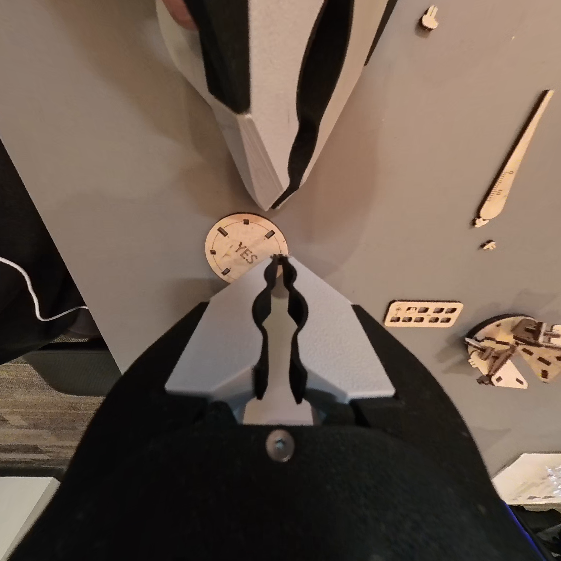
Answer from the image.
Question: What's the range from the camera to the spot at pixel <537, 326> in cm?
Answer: 16.3

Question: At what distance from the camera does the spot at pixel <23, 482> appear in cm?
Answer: 216.5

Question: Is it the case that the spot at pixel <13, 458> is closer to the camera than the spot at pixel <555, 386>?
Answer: No

